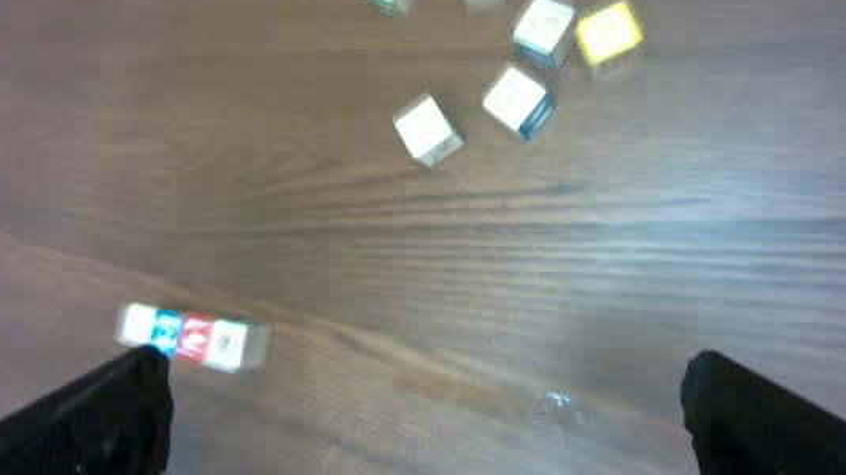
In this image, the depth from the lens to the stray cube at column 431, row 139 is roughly 0.343 meters.
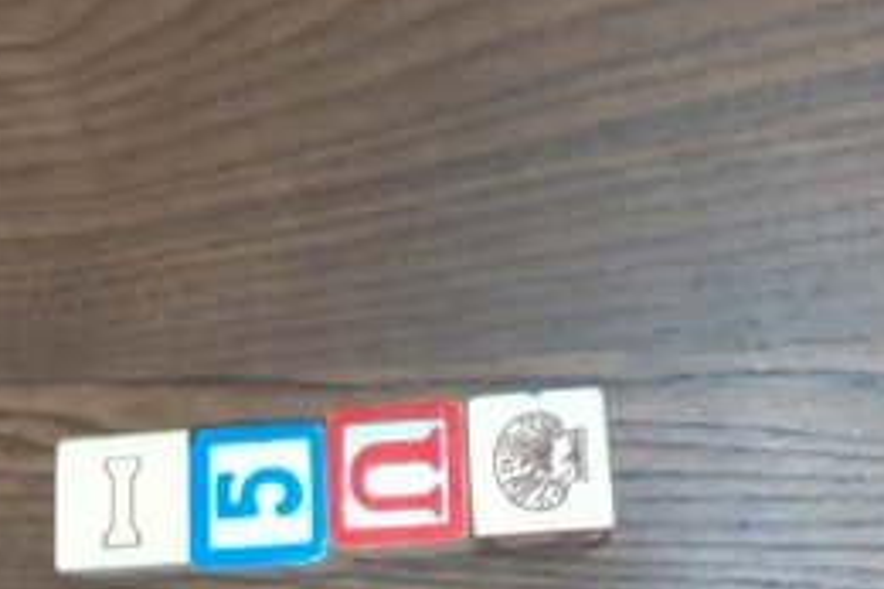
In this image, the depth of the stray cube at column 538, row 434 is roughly 0.234 meters.
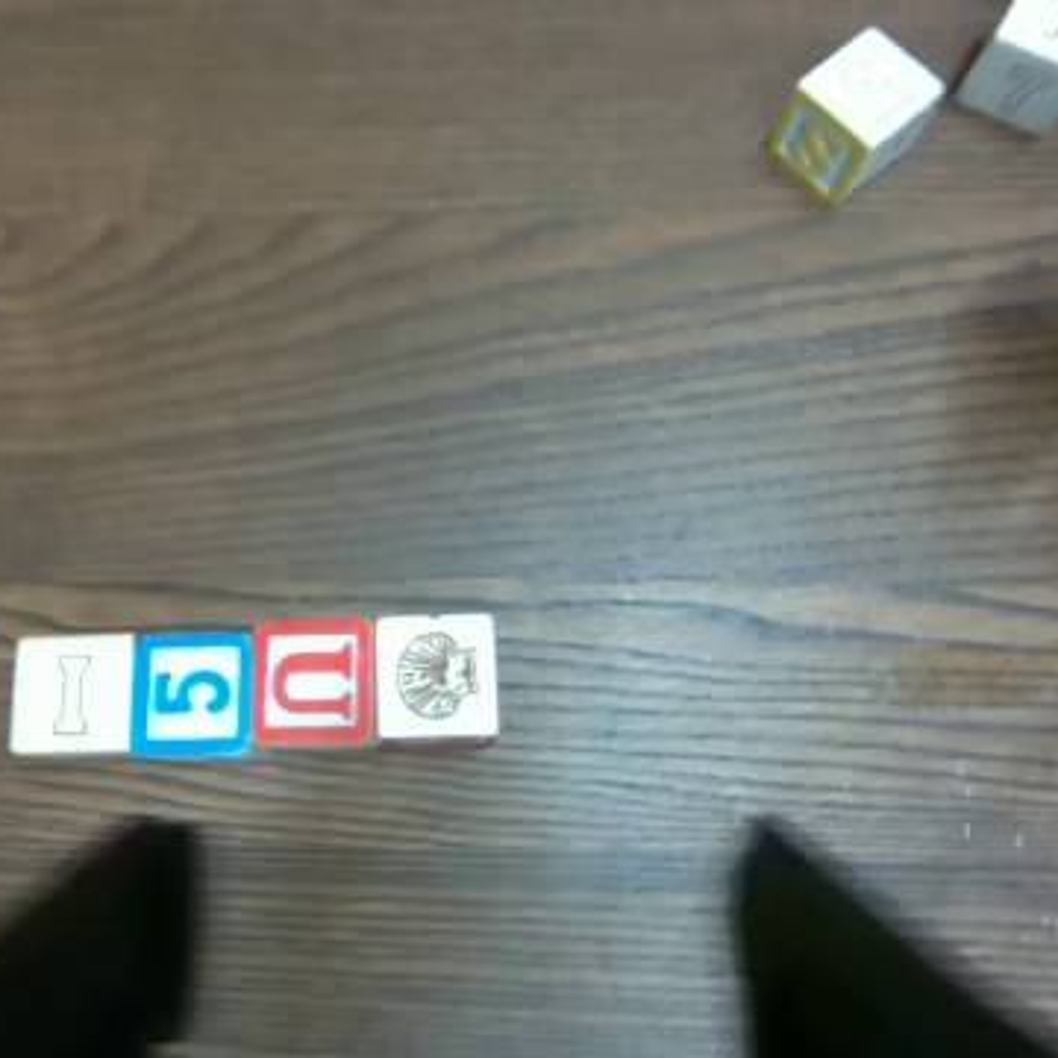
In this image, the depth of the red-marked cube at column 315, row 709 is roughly 0.233 meters.
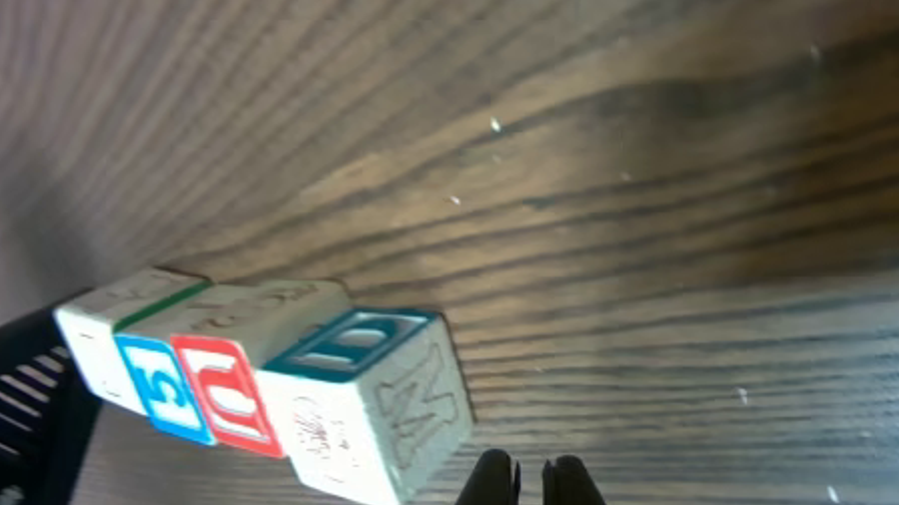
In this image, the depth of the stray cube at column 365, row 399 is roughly 0.124 meters.
